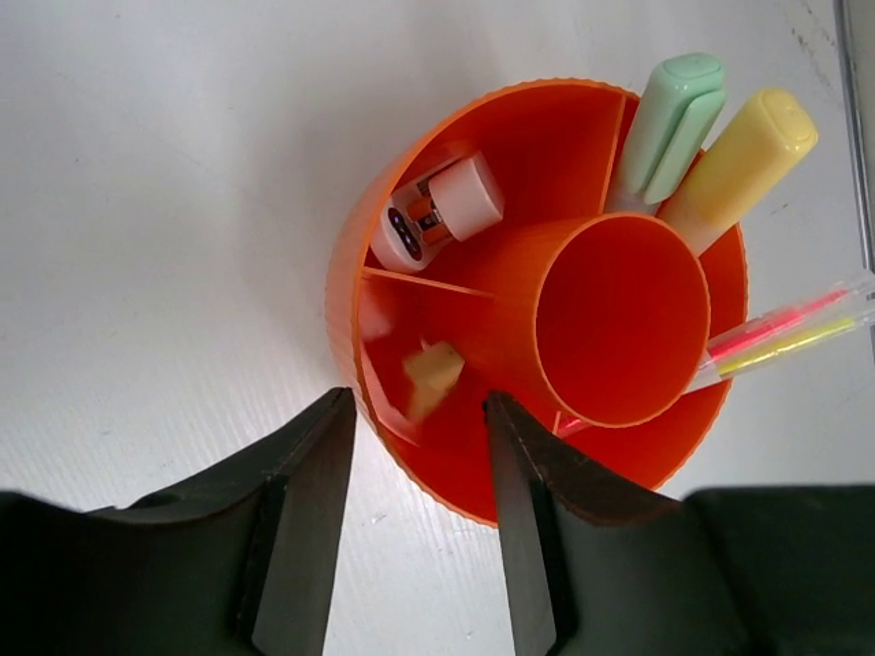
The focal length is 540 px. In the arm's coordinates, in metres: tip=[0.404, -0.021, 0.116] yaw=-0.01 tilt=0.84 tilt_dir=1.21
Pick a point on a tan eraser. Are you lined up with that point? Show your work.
Tan eraser: pixel (434, 376)
Where the gripper would land if it went straight down: (349, 348)
Offset right in the image ≈ 0.020 m
Offset up in the image ≈ -0.005 m
Image right, in the arm's axes = (cos(yaw), sin(yaw)) = (cos(-0.01), sin(-0.01)) = (1.000, -0.010)
Image up, in the arm's axes = (-sin(yaw), cos(yaw)) = (0.010, 1.000)
Move = offset right * image right + offset up * image up = 0.020 * (1.000, -0.010) + (-0.005) * (0.010, 1.000) = (0.020, -0.005) m
New position = tip + move = (0.404, -0.021) + (0.020, -0.005) = (0.424, -0.026) m
Length of the move = sqrt(0.020^2 + (-0.005)^2) = 0.021 m
Lined up (within 0.02 m)? 0.021 >= 0.02, so no
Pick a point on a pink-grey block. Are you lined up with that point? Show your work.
Pink-grey block: pixel (438, 211)
Where the gripper would land if it went straight down: (349, 348)
Offset right in the image ≈ 0.013 m
Offset up in the image ≈ 0.052 m
Image right, in the arm's axes = (cos(yaw), sin(yaw)) = (cos(-0.01), sin(-0.01)) = (1.000, -0.010)
Image up, in the arm's axes = (-sin(yaw), cos(yaw)) = (0.010, 1.000)
Move = offset right * image right + offset up * image up = 0.013 * (1.000, -0.010) + 0.052 * (0.010, 1.000) = (0.014, 0.052) m
New position = tip + move = (0.404, -0.021) + (0.014, 0.052) = (0.418, 0.031) m
Length of the move = sqrt(0.014^2 + 0.052^2) = 0.054 m
Lined up (within 0.02 m)? 0.054 >= 0.02, so no
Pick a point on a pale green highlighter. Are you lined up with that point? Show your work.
Pale green highlighter: pixel (666, 123)
Where the gripper would land if it went straight down: (349, 348)
Offset right in the image ≈ 0.075 m
Offset up in the image ≈ 0.077 m
Image right, in the arm's axes = (cos(yaw), sin(yaw)) = (cos(-0.01), sin(-0.01)) = (1.000, -0.010)
Image up, in the arm's axes = (-sin(yaw), cos(yaw)) = (0.010, 1.000)
Move = offset right * image right + offset up * image up = 0.075 * (1.000, -0.010) + 0.077 * (0.010, 1.000) = (0.076, 0.076) m
New position = tip + move = (0.404, -0.021) + (0.076, 0.076) = (0.480, 0.055) m
Length of the move = sqrt(0.076^2 + 0.076^2) = 0.107 m
Lined up (within 0.02 m)? 0.107 >= 0.02, so no
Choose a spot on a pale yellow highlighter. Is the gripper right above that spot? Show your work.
Pale yellow highlighter: pixel (738, 164)
Where the gripper would land if it went straight down: (349, 348)
Offset right in the image ≈ 0.094 m
Offset up in the image ≈ 0.065 m
Image right, in the arm's axes = (cos(yaw), sin(yaw)) = (cos(-0.01), sin(-0.01)) = (1.000, -0.010)
Image up, in the arm's axes = (-sin(yaw), cos(yaw)) = (0.010, 1.000)
Move = offset right * image right + offset up * image up = 0.094 * (1.000, -0.010) + 0.065 * (0.010, 1.000) = (0.095, 0.064) m
New position = tip + move = (0.404, -0.021) + (0.095, 0.064) = (0.499, 0.043) m
Length of the move = sqrt(0.095^2 + 0.064^2) = 0.115 m
Lined up (within 0.02 m)? 0.115 >= 0.02, so no
